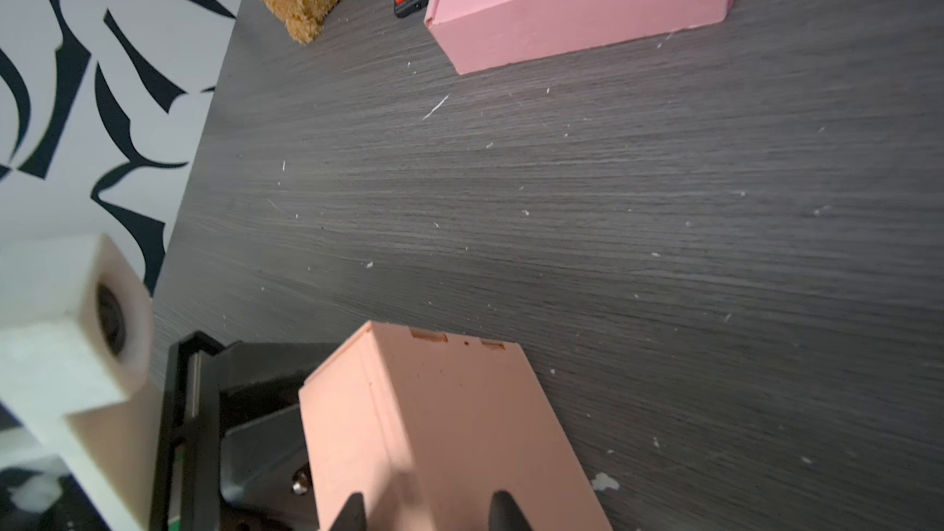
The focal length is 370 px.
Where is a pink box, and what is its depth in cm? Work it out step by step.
Pixel: (499, 16)
Edge pixels: (425, 22), (718, 22)
Apparent size = 718 - 425 = 293 px
True size ≈ 15.1 cm
Depth = focal length × true size / apparent size = 370 × 15.1 / 293 = 19.1 cm
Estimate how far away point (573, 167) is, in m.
0.197
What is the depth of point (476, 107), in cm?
24.4
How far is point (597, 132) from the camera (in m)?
0.193
